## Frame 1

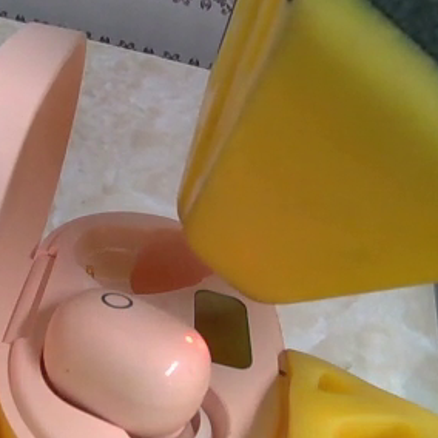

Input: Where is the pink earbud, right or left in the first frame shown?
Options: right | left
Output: left
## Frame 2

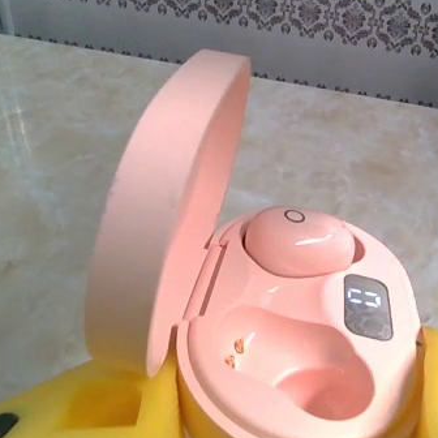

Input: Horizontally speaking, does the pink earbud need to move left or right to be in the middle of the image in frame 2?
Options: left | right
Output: left
